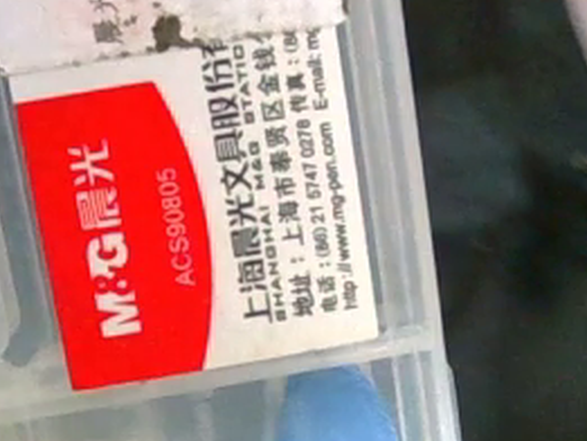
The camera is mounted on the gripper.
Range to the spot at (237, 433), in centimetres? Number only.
7
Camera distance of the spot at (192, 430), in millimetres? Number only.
70
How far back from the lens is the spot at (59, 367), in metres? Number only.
0.07
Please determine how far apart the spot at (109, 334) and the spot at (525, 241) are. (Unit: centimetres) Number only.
23
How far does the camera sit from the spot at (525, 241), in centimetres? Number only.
29
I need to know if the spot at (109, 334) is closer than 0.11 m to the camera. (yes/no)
Yes.
